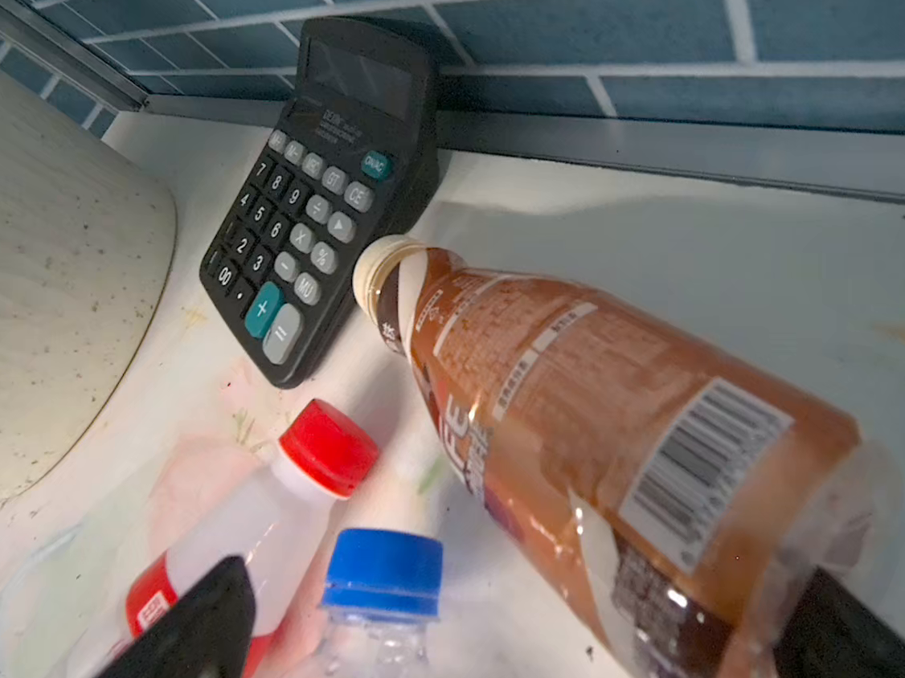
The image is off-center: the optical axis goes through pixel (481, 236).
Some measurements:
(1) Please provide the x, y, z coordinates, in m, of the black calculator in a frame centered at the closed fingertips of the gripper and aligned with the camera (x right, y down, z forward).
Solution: (-0.070, -0.085, 0.146)
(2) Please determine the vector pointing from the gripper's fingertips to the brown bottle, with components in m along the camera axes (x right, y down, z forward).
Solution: (0.027, -0.020, -0.009)
